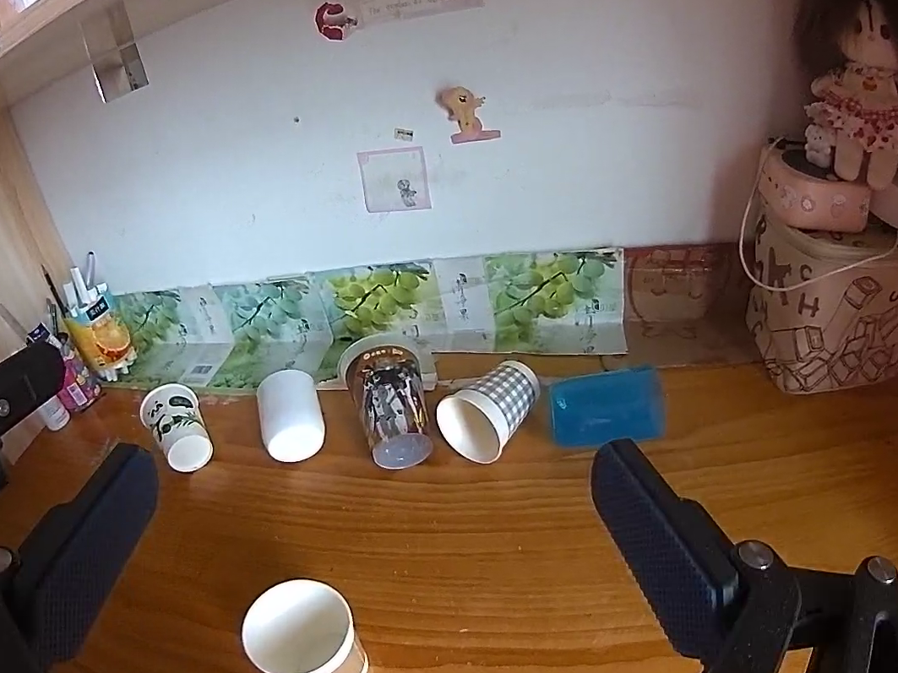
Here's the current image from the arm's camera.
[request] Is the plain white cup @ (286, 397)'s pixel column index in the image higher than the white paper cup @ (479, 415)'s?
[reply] no
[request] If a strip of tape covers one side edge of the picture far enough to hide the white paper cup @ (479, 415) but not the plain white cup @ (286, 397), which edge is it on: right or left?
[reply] right
